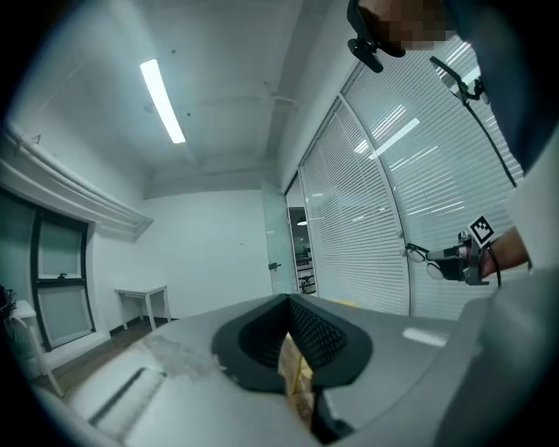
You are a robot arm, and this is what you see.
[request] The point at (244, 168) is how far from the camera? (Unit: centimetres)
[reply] Approximately 275.5 centimetres.
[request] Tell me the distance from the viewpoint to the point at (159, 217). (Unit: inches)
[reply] The depth is 80.5 inches.
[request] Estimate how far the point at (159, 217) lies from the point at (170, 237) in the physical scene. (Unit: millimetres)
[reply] About 495 millimetres apart.
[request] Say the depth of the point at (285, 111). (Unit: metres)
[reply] The camera is 1.674 metres from the point at (285, 111).
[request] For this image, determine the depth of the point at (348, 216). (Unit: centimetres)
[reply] The camera is 100.5 centimetres from the point at (348, 216).
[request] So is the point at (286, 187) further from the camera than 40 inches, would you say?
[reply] Yes
